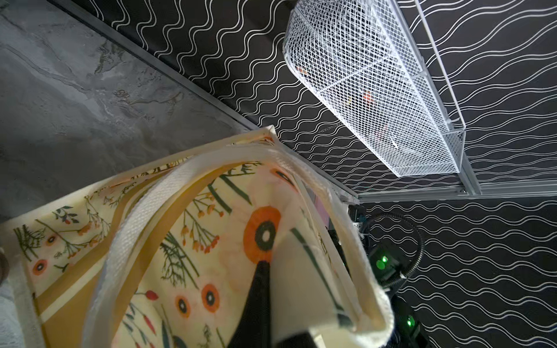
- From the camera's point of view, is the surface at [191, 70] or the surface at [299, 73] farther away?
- The surface at [191, 70] is farther.
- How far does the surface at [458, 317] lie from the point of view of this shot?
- It's about 60.5 centimeters away.
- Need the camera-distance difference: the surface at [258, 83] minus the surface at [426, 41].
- 15.0 centimeters.
